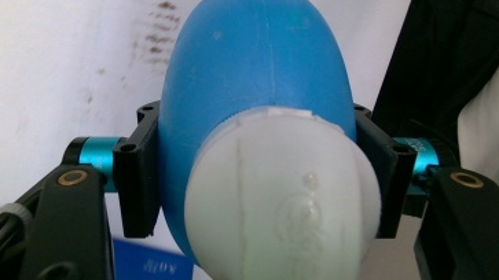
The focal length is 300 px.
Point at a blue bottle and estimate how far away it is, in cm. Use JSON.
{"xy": [256, 88], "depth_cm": 7.5}
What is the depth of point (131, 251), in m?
0.325
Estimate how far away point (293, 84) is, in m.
0.076
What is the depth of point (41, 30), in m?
0.300
